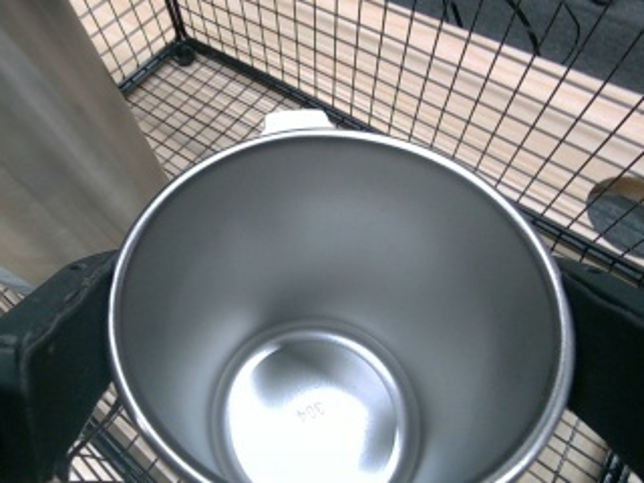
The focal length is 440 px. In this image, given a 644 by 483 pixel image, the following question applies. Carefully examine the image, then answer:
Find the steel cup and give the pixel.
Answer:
[333,333]

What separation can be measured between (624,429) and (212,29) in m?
0.322

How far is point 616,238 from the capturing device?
0.226 metres

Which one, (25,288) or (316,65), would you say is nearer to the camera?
(25,288)

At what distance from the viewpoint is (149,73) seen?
0.920 feet

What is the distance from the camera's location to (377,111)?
0.879 feet

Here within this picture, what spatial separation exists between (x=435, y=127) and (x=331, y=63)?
0.283 ft

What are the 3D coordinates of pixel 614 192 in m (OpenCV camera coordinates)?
(0.152, -0.026, 0.241)

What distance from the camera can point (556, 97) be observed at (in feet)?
0.896

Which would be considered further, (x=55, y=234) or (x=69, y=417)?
(x=55, y=234)

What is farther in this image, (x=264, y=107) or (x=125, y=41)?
(x=125, y=41)

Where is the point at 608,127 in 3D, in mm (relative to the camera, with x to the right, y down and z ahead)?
(162, -65, 261)

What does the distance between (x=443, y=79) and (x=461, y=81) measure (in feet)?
0.036

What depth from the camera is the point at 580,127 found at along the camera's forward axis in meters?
0.262

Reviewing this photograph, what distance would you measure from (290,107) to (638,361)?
0.762 ft

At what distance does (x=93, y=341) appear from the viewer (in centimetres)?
7.3

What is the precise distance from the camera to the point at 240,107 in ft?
0.886

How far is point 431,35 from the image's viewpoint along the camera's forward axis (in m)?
0.300
